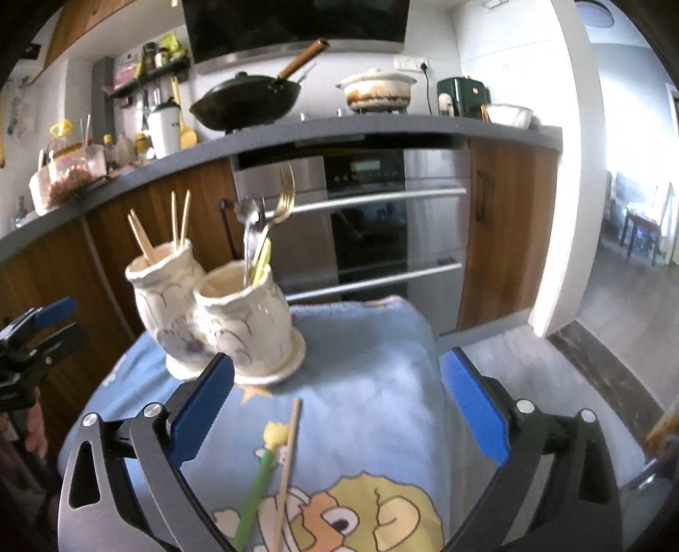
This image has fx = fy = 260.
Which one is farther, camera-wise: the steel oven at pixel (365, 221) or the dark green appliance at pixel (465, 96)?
The dark green appliance.
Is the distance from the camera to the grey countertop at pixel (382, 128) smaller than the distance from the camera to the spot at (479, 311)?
Yes.
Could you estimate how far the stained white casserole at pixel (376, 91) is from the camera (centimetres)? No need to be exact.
Around 64 centimetres.
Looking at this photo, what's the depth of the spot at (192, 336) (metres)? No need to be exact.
Around 0.23 metres.
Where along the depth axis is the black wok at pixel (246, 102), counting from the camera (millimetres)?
Around 566 millimetres.
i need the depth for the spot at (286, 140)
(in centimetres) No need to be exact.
Around 47 centimetres.
